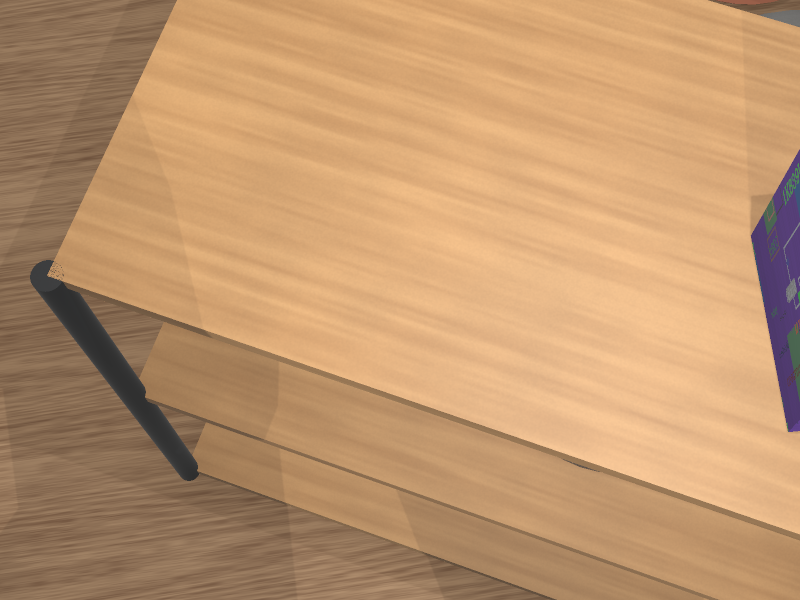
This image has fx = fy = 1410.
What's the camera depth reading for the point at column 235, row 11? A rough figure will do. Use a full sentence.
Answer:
From the lens, the point at column 235, row 11 is about 475 mm away.
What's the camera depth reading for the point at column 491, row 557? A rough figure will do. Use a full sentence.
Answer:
From the lens, the point at column 491, row 557 is about 681 mm away.
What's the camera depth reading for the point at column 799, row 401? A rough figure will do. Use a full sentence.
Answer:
From the lens, the point at column 799, row 401 is about 406 mm away.
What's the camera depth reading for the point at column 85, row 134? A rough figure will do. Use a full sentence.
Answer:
From the lens, the point at column 85, row 134 is about 770 mm away.
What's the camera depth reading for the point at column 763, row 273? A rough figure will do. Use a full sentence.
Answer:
From the lens, the point at column 763, row 273 is about 432 mm away.
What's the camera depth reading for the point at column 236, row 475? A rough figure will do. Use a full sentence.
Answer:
From the lens, the point at column 236, row 475 is about 697 mm away.
